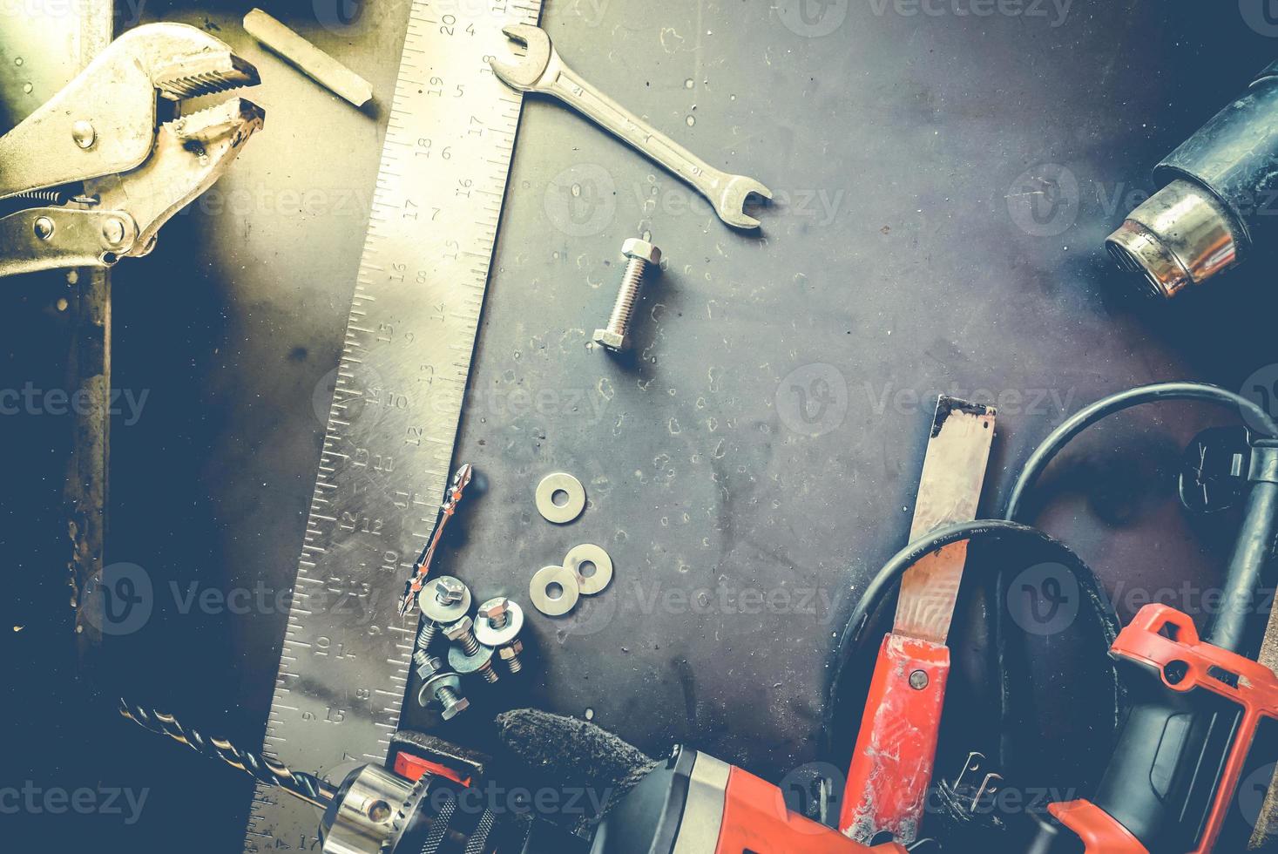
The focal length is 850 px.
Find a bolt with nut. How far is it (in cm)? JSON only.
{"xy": [628, 294], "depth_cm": 35.0}
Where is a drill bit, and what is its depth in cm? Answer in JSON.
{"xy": [233, 755], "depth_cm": 34.3}
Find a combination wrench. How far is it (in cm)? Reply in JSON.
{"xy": [623, 125], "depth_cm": 36.0}
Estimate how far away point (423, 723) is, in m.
0.362
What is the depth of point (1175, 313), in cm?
36.7
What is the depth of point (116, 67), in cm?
28.5
